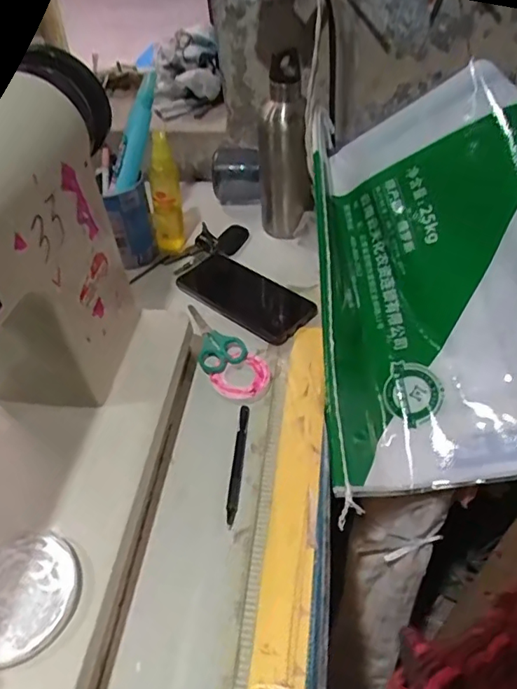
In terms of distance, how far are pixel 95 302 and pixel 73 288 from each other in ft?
0.134

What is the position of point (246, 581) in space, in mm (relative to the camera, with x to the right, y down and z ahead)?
(-10, 188, 438)

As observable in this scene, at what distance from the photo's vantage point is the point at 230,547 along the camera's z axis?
459mm

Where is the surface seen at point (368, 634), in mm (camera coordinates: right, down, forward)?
(152, 402, 762)

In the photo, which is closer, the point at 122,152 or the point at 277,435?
the point at 277,435

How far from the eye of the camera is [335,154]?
2.341 feet

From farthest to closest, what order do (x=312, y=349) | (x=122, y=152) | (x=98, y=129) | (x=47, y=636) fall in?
(x=122, y=152), (x=312, y=349), (x=98, y=129), (x=47, y=636)

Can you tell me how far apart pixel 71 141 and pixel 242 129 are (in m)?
0.437

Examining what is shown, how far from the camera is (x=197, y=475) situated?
0.503 meters

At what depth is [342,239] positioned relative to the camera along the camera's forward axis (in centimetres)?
68.2

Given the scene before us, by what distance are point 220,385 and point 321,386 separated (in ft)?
0.342

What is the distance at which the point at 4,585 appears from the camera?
15.44 inches

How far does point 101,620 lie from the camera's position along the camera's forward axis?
0.384 m

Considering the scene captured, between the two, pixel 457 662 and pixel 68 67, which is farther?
pixel 68 67

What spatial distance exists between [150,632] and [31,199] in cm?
32.9

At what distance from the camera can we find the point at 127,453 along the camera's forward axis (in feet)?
1.538

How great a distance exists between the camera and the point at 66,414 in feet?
1.633

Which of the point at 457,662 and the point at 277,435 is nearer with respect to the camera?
the point at 457,662

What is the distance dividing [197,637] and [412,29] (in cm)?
71.8

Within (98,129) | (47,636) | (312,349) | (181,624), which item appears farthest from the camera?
(312,349)

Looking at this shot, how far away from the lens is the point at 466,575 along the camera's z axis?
104.9cm

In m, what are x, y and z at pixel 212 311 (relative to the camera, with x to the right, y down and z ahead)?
(-0.055, -0.040, 0.655)

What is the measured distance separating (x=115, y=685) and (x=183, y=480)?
167mm
